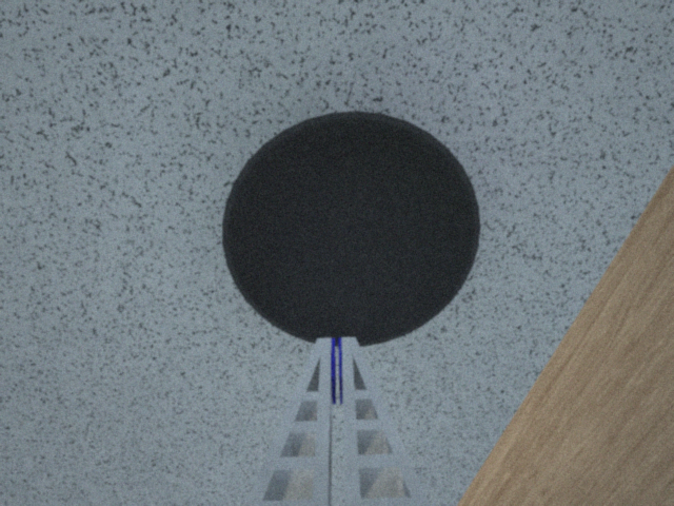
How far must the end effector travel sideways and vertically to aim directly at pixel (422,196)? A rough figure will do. Slide 0.05 metres to the right and 0.00 metres up.
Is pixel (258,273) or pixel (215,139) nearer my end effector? Pixel (258,273) is nearest.
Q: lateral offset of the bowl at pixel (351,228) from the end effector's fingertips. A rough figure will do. Roughly 0.01 metres to the right for the bowl.
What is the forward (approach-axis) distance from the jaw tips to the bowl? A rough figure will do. The bowl: 0.15 metres.
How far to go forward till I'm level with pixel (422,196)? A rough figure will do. Around 0.14 metres to go.
